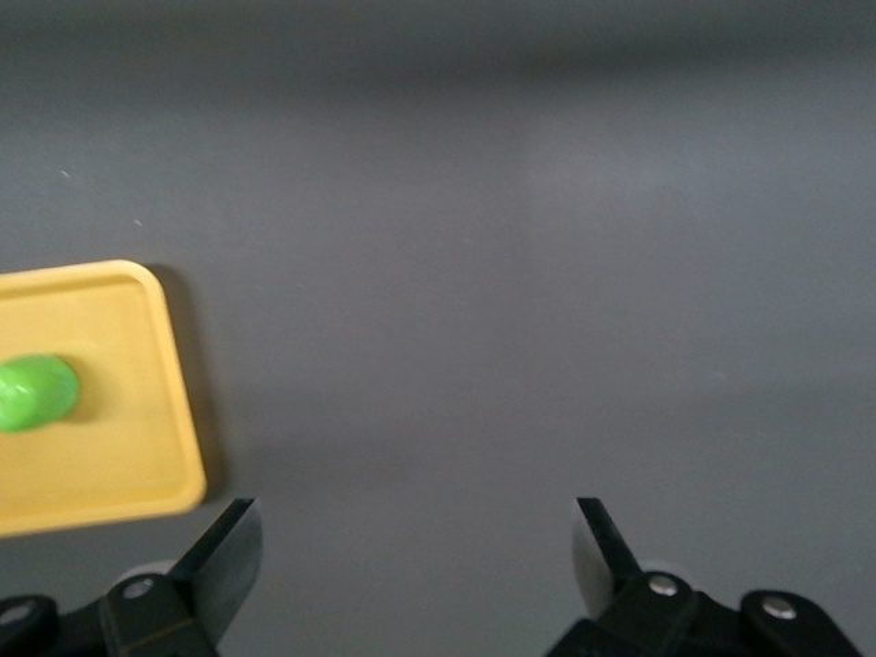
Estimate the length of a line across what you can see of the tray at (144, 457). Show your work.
Physical span ≈ 26.4 cm
Opposite edges: (72, 265), (105, 522)
Apparent span = √((105 − 72)² + (522 − 265)²) = 259 px
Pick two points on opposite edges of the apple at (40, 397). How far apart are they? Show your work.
Physical span ≈ 7.2 cm
Opposite edges: (40, 355), (40, 426)
Apparent span = 426 − 355 = 71 px
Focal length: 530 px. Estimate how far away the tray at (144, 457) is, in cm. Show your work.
Distance = focal length × physical span ÷ apparent span = 530 × 26.4 ÷ 259 = 54.0 cm
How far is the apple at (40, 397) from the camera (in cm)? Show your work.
Distance = focal length × physical span ÷ apparent span = 530 × 7.2 ÷ 71 = 53.7 cm
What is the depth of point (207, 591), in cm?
11.9
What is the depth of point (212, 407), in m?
0.561
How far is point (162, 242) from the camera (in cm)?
52.9
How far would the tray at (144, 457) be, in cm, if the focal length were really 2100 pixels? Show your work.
Distance = focal length × physical span ÷ apparent span = 2100 × 26.4 ÷ 259 = 214.1 cm
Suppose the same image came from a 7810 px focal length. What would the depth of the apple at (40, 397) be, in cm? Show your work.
Distance = focal length × physical span ÷ apparent span = 7810 × 7.2 ÷ 71 = 792.0 cm
